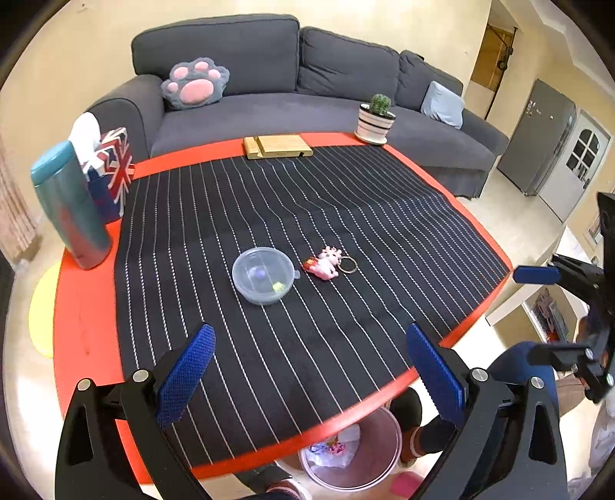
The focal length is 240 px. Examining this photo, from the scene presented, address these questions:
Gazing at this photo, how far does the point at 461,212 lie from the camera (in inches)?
16.45

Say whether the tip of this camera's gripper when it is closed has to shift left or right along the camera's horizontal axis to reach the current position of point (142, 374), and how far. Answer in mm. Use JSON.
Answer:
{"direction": "left", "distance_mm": 60}

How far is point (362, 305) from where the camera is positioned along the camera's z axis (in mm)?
247

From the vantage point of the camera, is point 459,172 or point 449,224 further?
point 459,172

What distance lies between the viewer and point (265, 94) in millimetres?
897

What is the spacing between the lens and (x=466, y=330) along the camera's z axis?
0.242 meters

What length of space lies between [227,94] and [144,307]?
1036mm

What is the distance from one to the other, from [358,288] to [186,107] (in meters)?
0.938

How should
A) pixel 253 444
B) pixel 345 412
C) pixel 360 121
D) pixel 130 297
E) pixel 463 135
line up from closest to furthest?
pixel 253 444, pixel 345 412, pixel 130 297, pixel 360 121, pixel 463 135

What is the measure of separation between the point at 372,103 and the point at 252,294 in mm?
536

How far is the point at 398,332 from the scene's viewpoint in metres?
0.231

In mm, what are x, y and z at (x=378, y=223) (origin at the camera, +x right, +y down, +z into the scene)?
(102, -55, 338)

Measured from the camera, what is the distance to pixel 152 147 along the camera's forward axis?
0.502m

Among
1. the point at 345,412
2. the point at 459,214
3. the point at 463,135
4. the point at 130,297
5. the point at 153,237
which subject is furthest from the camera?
the point at 463,135

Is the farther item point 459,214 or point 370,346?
point 459,214

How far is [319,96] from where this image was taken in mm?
1012

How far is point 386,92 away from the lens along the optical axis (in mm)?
1101

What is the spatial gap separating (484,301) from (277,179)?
37.8cm

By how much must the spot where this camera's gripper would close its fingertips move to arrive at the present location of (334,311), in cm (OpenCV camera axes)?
(2.6, 1.7, 10.6)

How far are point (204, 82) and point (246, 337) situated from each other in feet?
3.138

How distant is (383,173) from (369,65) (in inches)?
41.23

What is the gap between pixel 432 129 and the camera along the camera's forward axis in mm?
998

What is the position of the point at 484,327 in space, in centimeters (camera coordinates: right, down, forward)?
(76.7, 29.6, 80.6)

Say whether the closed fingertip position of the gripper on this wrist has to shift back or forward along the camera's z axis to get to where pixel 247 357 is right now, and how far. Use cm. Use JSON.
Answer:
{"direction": "forward", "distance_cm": 6.2}

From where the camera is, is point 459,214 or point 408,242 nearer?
point 408,242

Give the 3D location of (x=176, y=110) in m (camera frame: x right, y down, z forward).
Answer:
(-0.531, -0.595, 0.691)

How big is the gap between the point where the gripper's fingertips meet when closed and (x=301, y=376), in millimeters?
89
